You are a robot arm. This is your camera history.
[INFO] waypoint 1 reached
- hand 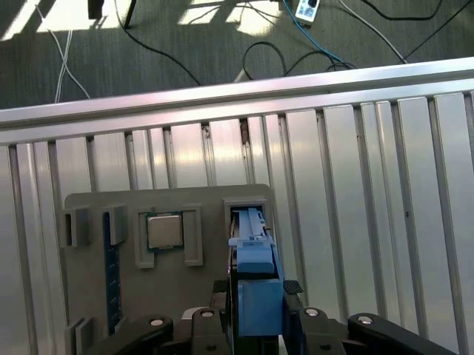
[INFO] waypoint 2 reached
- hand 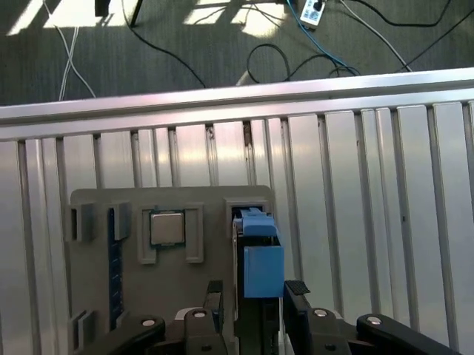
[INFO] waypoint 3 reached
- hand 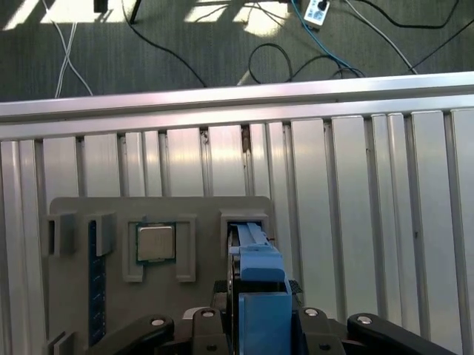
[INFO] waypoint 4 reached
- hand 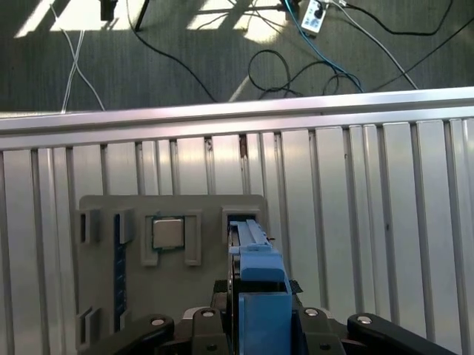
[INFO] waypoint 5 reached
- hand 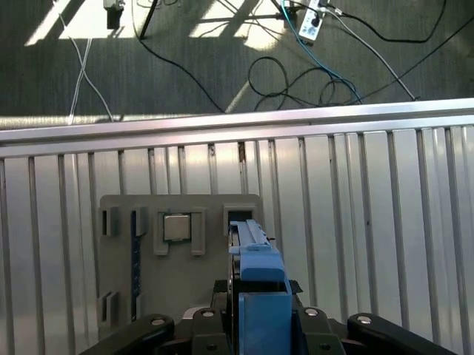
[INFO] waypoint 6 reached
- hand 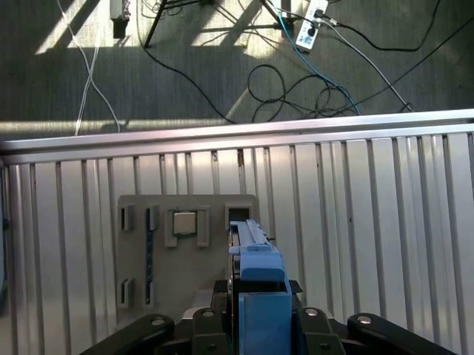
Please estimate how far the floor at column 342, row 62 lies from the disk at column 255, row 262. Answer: about 139.7 cm
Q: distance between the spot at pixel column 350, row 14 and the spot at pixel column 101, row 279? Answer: about 145.4 cm
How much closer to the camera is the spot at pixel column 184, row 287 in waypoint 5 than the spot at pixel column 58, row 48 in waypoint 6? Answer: 93.3 cm
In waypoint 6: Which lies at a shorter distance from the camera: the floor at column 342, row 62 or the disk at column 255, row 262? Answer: the disk
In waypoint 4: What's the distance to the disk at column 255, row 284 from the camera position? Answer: about 12.5 cm
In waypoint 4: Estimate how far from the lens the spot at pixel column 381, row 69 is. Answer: about 120.0 cm
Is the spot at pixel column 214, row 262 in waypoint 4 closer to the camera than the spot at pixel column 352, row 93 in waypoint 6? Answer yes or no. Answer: yes
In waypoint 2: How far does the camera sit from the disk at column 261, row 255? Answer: about 14.4 cm
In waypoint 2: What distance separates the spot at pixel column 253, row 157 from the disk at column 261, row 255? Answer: about 18.2 cm
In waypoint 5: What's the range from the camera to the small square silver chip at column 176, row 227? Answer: about 36.9 cm
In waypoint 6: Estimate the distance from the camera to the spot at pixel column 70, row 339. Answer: about 43.8 cm
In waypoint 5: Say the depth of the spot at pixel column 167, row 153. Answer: about 39.1 cm
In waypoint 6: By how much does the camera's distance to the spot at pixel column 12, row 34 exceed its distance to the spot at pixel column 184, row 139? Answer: about 85.8 cm
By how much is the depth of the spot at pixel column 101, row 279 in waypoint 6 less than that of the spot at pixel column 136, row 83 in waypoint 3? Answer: 68.6 cm
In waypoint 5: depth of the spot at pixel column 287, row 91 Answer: about 124.4 cm
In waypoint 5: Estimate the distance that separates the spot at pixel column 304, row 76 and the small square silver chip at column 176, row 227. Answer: about 107.7 cm
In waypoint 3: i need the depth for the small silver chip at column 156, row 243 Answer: about 26.3 cm
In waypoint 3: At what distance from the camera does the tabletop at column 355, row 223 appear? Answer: about 28.4 cm
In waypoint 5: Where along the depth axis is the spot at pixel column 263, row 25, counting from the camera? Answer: about 124.7 cm
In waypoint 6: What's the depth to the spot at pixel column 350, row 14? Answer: about 131.9 cm
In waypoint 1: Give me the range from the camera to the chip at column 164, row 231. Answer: about 28.3 cm
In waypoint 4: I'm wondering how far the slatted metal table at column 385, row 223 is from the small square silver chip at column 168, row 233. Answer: about 24.9 cm
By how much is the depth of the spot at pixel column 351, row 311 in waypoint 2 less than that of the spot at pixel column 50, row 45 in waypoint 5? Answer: 93.2 cm
